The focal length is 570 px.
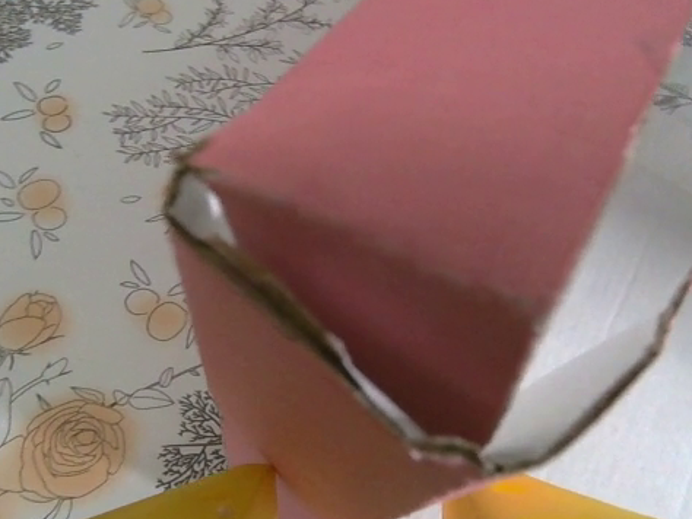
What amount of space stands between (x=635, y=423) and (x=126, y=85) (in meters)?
0.21

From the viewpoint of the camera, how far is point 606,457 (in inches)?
6.95

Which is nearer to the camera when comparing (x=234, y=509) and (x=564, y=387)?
(x=234, y=509)

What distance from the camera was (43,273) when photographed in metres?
0.17

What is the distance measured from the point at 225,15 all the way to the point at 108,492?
18.6 centimetres

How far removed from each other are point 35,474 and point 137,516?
0.10m

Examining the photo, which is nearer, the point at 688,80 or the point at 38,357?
the point at 38,357

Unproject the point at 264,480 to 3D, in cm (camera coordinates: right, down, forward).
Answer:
(-1.2, 3.3, 8.4)

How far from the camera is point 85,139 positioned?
198 millimetres

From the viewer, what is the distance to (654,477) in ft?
0.58

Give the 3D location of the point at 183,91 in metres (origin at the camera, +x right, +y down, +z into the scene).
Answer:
(-0.061, -0.063, 0.215)

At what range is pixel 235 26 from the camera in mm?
235

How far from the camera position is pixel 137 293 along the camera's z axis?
175mm

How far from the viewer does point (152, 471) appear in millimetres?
153

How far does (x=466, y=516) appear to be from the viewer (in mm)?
74

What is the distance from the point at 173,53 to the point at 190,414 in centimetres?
14.0
